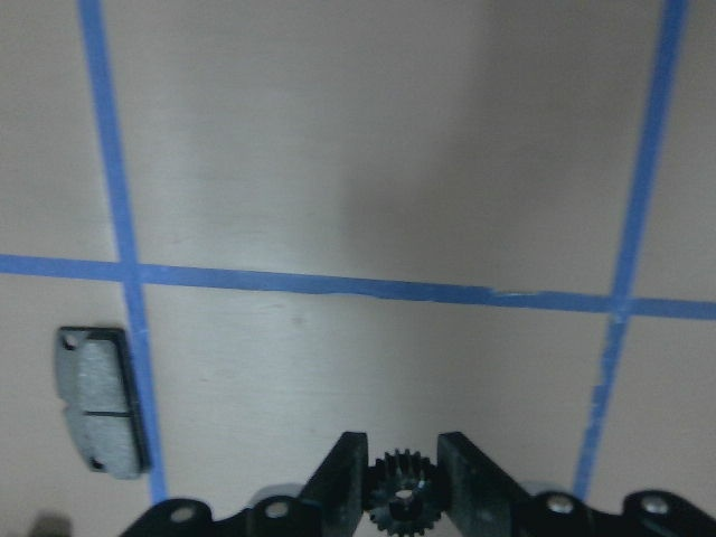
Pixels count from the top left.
Depth of the point at (573, 436) from the viewer? In centimetres, please.
Answer:
28.7
Tell me if the point at (124, 314) is nearer to the camera than 40 centimetres.
Answer:
yes
What's the camera depth reading for the point at (599, 198)? In centimetres, please.
Answer:
23.9
From where the camera is, is the point at (454, 487) the more distant one compared to the point at (191, 518)?
Answer:
yes
From where this photo was taken, how far away is the point at (153, 220)? In centimetres, please.
Answer:
24.4
Camera-to-point at (602, 403) range? In centimetres, please.
Answer:
27.9
